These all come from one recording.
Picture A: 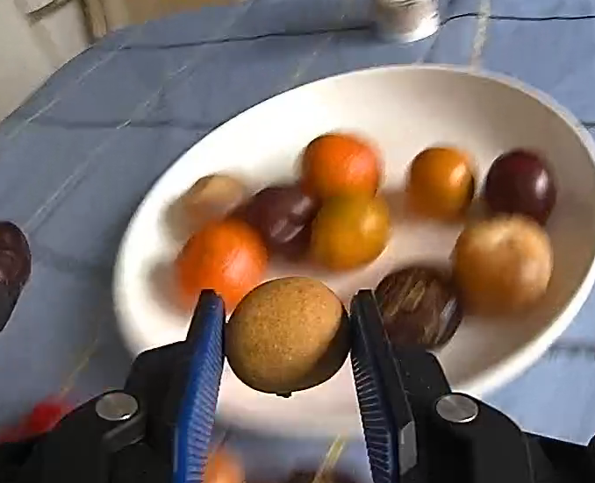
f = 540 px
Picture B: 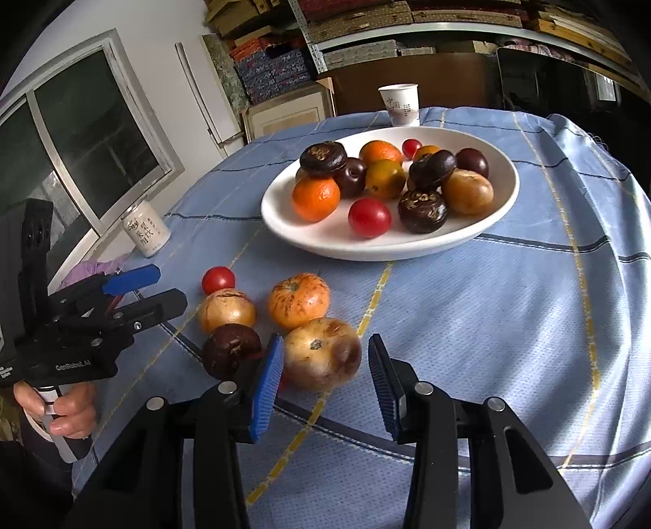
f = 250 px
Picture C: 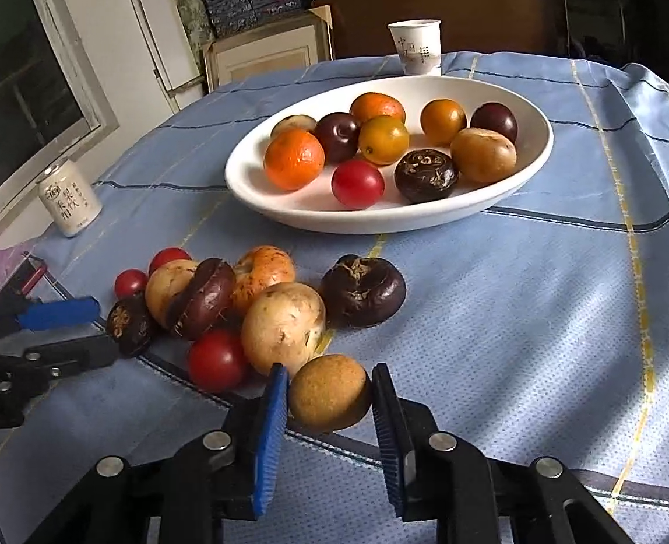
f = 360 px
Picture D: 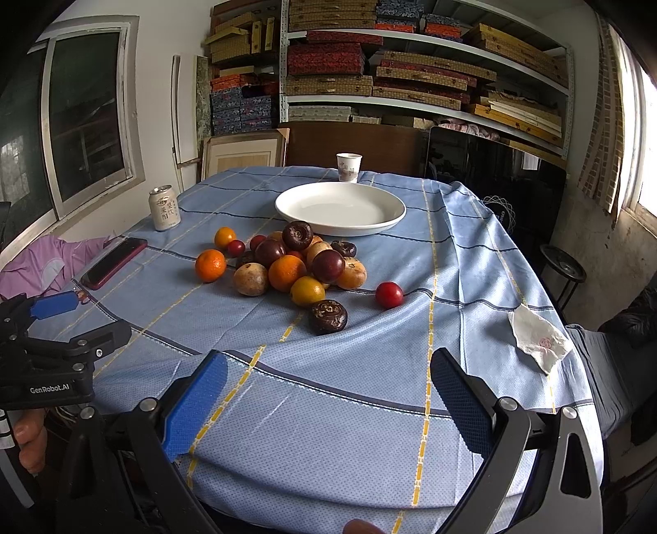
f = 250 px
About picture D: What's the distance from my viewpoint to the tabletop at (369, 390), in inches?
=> 8.0 inches, roughly.
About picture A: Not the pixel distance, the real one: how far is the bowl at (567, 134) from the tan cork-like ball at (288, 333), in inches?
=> Roughly 8.6 inches in a straight line.
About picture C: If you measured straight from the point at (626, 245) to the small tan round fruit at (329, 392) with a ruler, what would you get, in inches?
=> Best guess: 7.6 inches.
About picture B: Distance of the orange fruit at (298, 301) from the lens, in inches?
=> I'd say 5.9 inches.
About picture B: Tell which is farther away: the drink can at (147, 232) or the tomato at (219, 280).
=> The drink can is further away.
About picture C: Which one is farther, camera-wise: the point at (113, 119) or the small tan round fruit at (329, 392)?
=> The point at (113, 119), it's more distant.
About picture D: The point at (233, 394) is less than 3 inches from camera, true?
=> No
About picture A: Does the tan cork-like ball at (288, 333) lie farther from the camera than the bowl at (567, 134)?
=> No
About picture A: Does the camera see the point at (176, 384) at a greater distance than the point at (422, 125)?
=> No
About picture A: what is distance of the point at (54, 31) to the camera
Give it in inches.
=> Around 57.6 inches.
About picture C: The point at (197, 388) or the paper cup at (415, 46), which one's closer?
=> The point at (197, 388), I think.
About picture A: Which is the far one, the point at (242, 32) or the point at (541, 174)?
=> That's the point at (242, 32).
